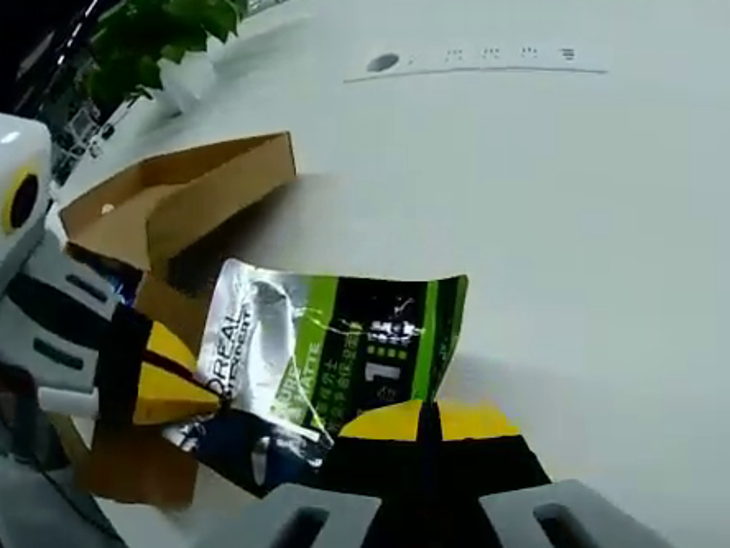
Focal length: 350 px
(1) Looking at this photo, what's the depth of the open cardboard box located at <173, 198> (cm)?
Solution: 17.6 cm
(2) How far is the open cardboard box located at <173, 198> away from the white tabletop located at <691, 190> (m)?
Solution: 0.333 m
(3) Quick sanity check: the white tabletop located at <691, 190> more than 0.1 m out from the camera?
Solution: Yes
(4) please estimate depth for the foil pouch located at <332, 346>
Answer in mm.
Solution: 157 mm
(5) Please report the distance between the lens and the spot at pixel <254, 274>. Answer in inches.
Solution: 7.6 in
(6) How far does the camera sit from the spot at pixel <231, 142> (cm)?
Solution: 29.8 cm
